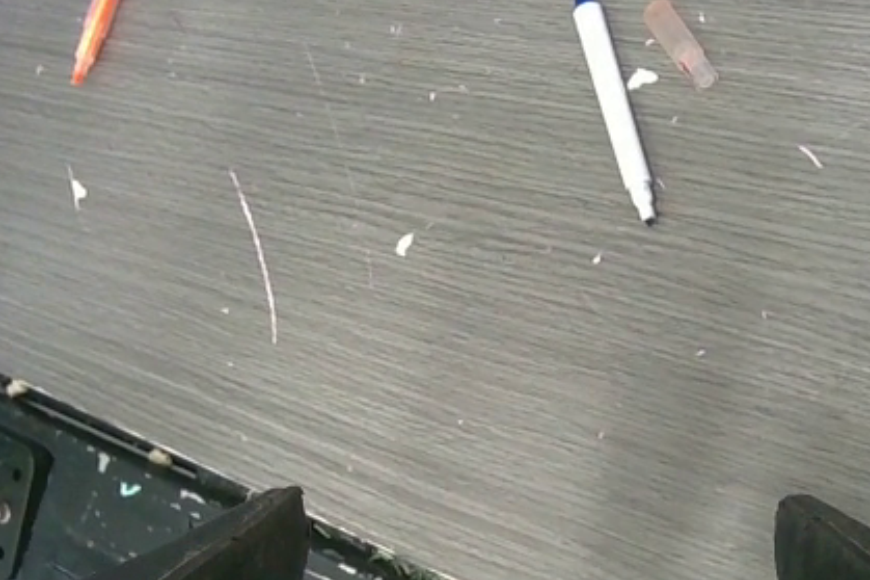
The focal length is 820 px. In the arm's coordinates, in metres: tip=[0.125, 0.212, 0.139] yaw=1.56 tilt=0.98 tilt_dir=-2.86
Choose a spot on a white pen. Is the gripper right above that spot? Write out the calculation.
White pen: at (590, 23)
Going straight down, the gripper lands at: (704, 483)
Offset right in the image ≈ -0.034 m
Offset up in the image ≈ 0.157 m
Image right, in the arm's axes = (cos(yaw), sin(yaw)) = (cos(1.56), sin(1.56)) = (0.011, 1.000)
Image up, in the arm's axes = (-sin(yaw), cos(yaw)) = (-1.000, 0.011)
Move = offset right × image right + offset up × image up = -0.034 × (0.011, 1.000) + 0.157 × (-1.000, 0.011) = (-0.157, -0.032) m
Goal = tip + move = (0.125, 0.212) + (-0.157, -0.032) = (-0.032, 0.180) m
Distance to move = √((-0.157)² + (-0.032)²) = 0.160 m
Lined up (within 0.02 m)? 0.160 ≥ 0.02, so no
